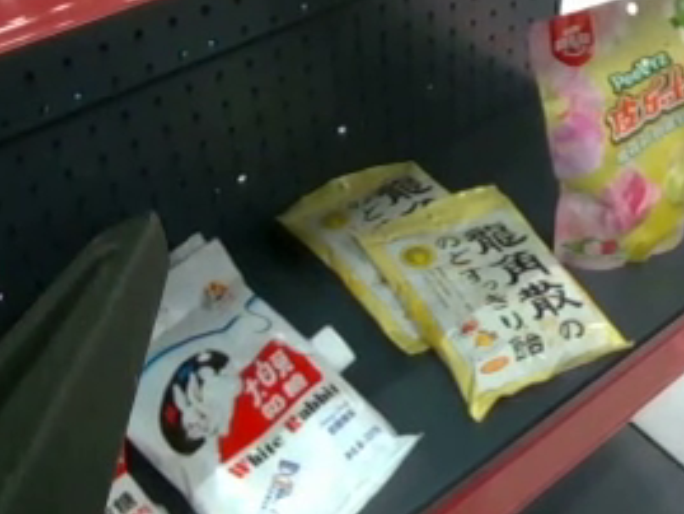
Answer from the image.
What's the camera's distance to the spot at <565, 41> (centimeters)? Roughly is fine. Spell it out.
fifty-seven centimetres
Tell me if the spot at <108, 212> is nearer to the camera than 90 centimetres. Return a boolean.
true
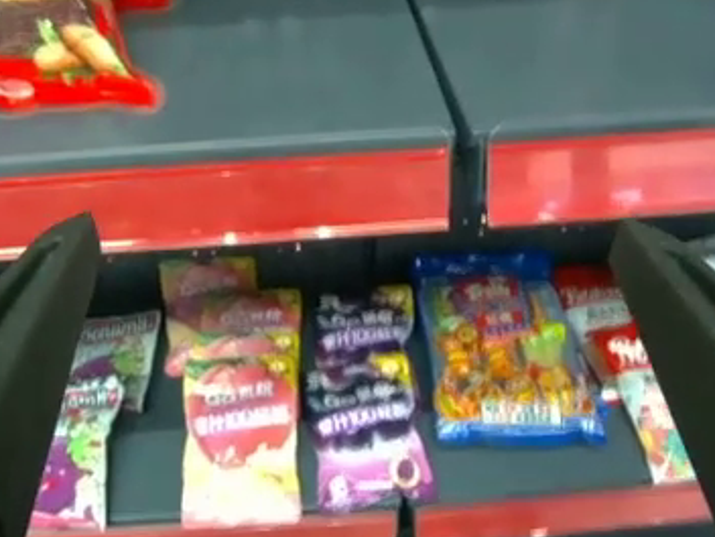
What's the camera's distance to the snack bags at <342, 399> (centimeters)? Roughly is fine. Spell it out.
sixty-seven centimetres
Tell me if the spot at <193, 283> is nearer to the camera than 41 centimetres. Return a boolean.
false
